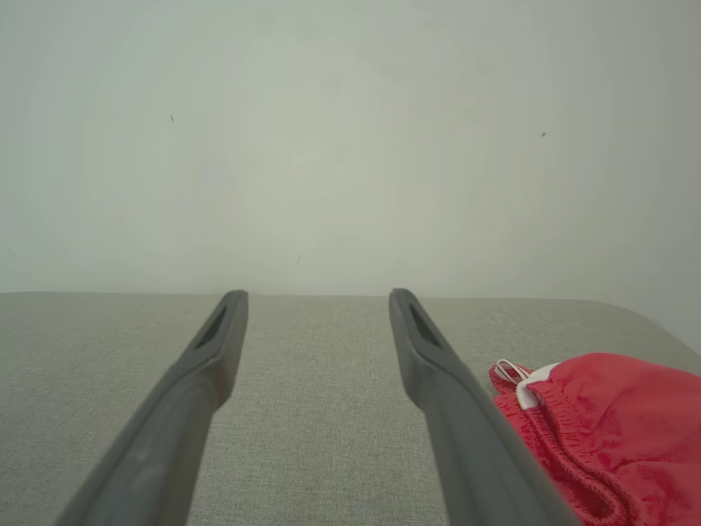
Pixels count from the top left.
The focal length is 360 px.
- Would you say the surface at <480, 269> lies more than 1.5 m from where the camera is? Yes or no?
- no
- Estimate depth: the surface at <589, 408>. Roughly is fine.
- 0.22 m
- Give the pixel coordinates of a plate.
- not in this picture
